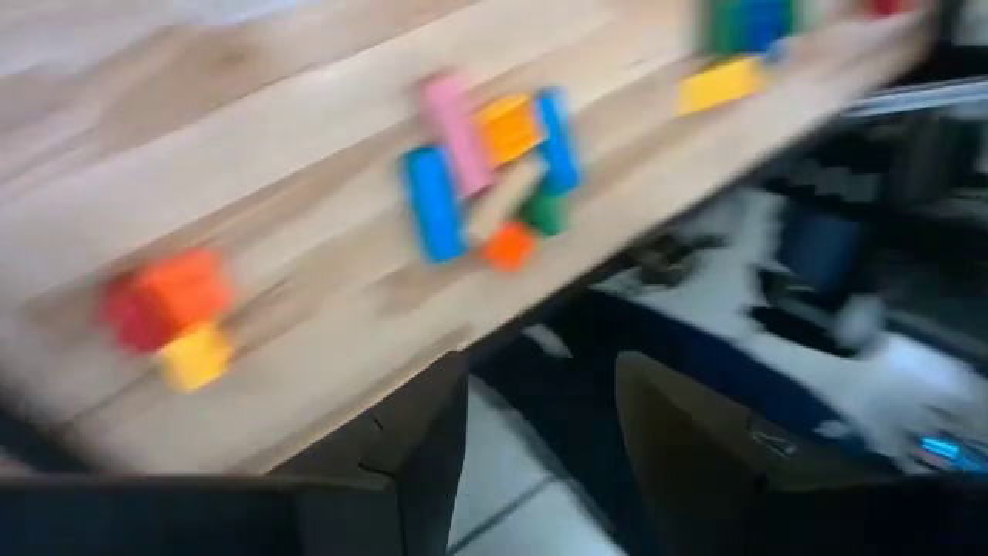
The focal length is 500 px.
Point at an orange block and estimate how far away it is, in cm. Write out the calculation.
Location: (510, 249)
Edge pixels: (492, 266), (528, 229)
Apparent size = √((528 - 492)² + (266 - 229)²) = 52 px
Real size ≈ 3.6 cm
Depth = focal length · real size / apparent size = 500 · 3.6 / 52 = 34.6 cm
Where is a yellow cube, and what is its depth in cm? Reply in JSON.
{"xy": [196, 354], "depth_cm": 27.2}
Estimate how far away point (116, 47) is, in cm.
22.2
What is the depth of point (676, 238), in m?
0.442
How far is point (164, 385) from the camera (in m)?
0.301
